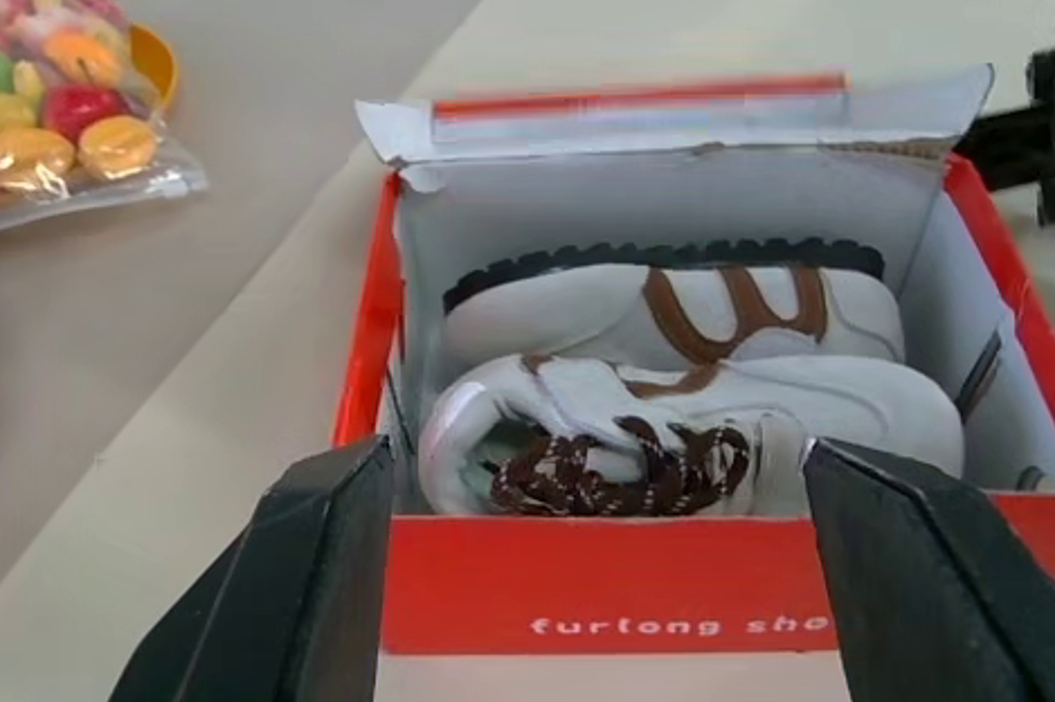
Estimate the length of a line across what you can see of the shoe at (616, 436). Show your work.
Actual size ≈ 14.0 cm
Opposite edges: (421, 436), (961, 436)
Size in pixels = 961 - 421 = 540 px
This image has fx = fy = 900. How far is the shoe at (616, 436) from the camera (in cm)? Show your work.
Distance from the camera = focal length * actual size / size in pixels = 900 * 14.0 / 540 = 23.3 cm
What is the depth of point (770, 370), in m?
0.237
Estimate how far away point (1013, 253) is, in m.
0.244
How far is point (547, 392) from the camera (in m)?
0.231
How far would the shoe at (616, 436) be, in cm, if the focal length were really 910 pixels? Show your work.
Distance from the camera = focal length * actual size / size in pixels = 910 * 14.0 / 540 = 23.6 cm
